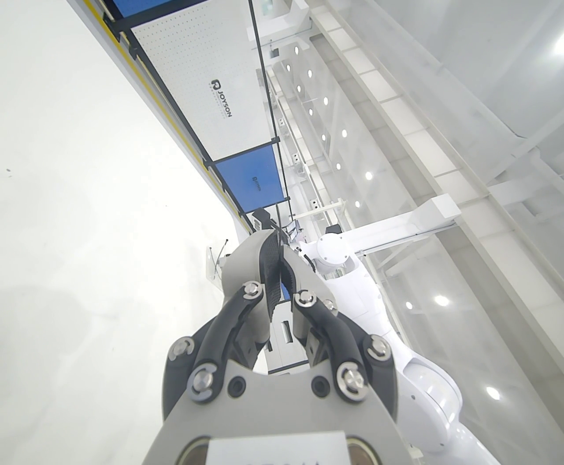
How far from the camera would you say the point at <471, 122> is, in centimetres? 258.5 centimetres
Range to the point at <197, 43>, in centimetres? 154.7 centimetres
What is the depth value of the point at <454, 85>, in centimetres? 263.4 centimetres
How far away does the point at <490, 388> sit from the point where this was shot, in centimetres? 273.5 centimetres
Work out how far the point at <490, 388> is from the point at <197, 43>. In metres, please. 5.422 metres
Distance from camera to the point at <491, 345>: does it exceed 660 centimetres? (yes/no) No
